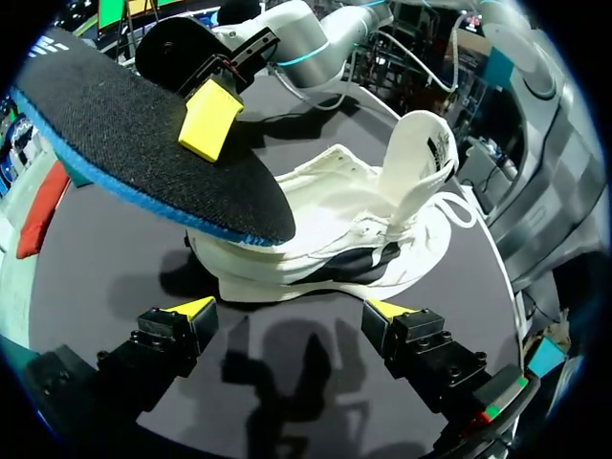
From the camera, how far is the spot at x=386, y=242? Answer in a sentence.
The distance between the lens and the spot at x=386, y=242 is 14.6 cm.

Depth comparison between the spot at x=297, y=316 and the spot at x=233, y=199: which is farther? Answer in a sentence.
Depth comparison of the spot at x=297, y=316 and the spot at x=233, y=199: the farther is the spot at x=297, y=316.

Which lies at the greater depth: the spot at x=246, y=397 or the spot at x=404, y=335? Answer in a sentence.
Between the spot at x=246, y=397 and the spot at x=404, y=335, the greater distance from the camera belongs to the spot at x=246, y=397.

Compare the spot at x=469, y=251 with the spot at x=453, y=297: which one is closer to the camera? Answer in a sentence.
Depth-wise, of the spot at x=469, y=251 and the spot at x=453, y=297, the nearer is the spot at x=453, y=297.

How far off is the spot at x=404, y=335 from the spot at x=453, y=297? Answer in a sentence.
The spot at x=453, y=297 and the spot at x=404, y=335 sit about 23.3 cm from each other.

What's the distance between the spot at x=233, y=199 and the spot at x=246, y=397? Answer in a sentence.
The estimated distance from the spot at x=246, y=397 to the spot at x=233, y=199 is 17.9 cm.

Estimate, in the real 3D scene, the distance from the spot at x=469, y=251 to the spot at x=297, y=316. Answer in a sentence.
The actual distance between the spot at x=469, y=251 and the spot at x=297, y=316 is close to 30.5 cm.

